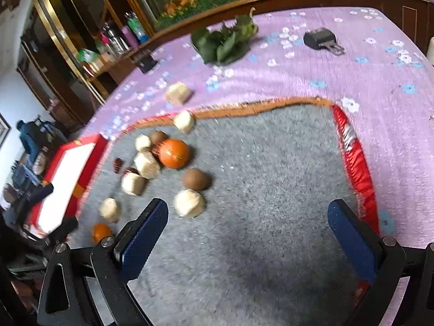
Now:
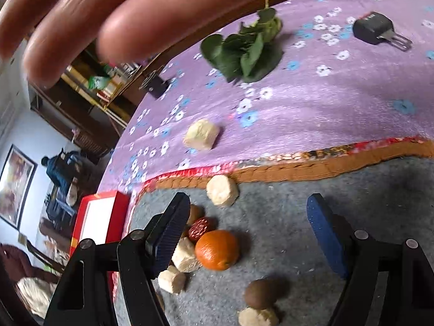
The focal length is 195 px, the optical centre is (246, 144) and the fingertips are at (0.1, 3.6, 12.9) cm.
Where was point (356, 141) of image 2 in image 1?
[275, 98]
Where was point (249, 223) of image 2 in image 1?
[197, 142]
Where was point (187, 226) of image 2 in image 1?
[152, 145]
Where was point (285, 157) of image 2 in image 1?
[229, 105]
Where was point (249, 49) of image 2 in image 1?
[225, 42]
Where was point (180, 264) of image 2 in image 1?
[142, 168]
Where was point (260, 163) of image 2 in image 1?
[212, 108]
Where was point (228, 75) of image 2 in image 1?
[206, 59]
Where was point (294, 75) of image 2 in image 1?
[252, 63]
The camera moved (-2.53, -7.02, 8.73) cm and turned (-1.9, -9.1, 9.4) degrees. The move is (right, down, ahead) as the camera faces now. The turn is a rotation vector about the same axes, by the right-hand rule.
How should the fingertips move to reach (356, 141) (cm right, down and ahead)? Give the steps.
In image 1: (275, 98)
Lens distortion: significant, but it mostly cancels in the depth
Corrected for the turn = (275, 98) rotated by (1.9, 9.1, -9.4) degrees = (299, 83)
Shift in y = 83 - 141 = -58 px
Pixels from centre = 83 - 144 = -61 px
Depth = (focal length · move down - pixels from centre · move ahead) / shift = (195 · (-7.02) - (-61) · 8.73) / (-58) = (-1368.9 - (-532.53)) / (-58) = -836.37 / (-58) = 14.4 cm
Right of the camera ≈ 9.2 cm
Down from the camera ≈ -0.2 cm
Offset = (right, down, depth) - fingertips = (9.2, -0.2, 14.4) - (0.1, 3.6, 12.9) = (9.1, -3.8, 1.5) cm
Between the fingers? no
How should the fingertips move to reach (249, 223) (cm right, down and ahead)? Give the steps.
In image 1: (197, 142)
Lens distortion: small
Corrected for the turn = (197, 142) rotated by (1.9, 9.1, -9.4) degrees = (229, 141)
Shift in y = 141 - 223 = -82 px
Pixels from centre = 141 - 144 = -3 px
Depth = (focal length · move down - pixels from centre · move ahead) / shift = (195 · (-7.02) - (-3) · 8.73) / (-82) = (-1368.9 - (-26.19)) / (-82) = -1342.71 / (-82) = 16.4 cm
Right of the camera ≈ 0.2 cm
Down from the camera ≈ 7.0 cm
Offset = (right, down, depth) - fingertips = (0.2, 7.0, 16.4) - (0.1, 3.6, 12.9) = (0.1, 3.4, 3.5) cm
Between the fingers? no
